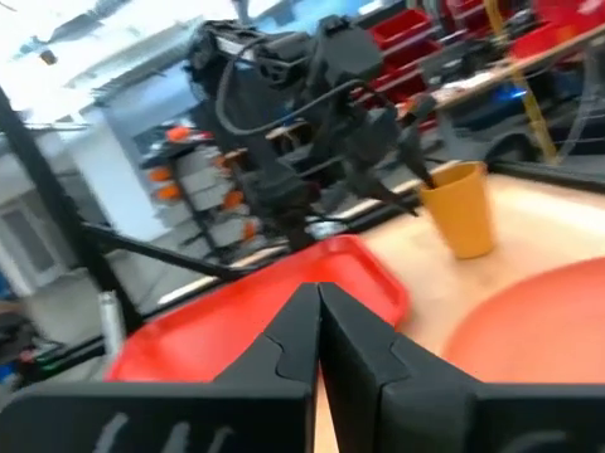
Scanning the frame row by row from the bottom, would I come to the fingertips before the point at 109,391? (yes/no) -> no
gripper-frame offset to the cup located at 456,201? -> right by 19.6 cm, then down by 7.9 cm, then forward by 34.9 cm
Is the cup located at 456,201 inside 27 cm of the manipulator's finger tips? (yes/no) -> no
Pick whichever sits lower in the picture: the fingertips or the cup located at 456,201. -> the fingertips
